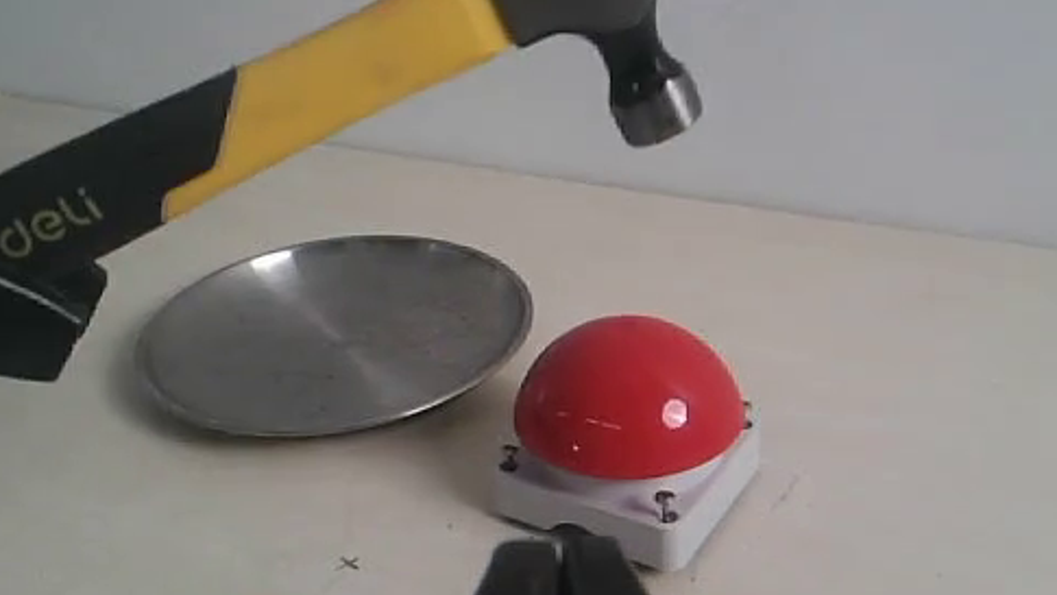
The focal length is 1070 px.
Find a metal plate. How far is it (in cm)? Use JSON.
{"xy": [334, 332], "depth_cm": 58.5}
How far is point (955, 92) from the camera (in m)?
0.628
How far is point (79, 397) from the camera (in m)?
0.544
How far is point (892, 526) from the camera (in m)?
0.431
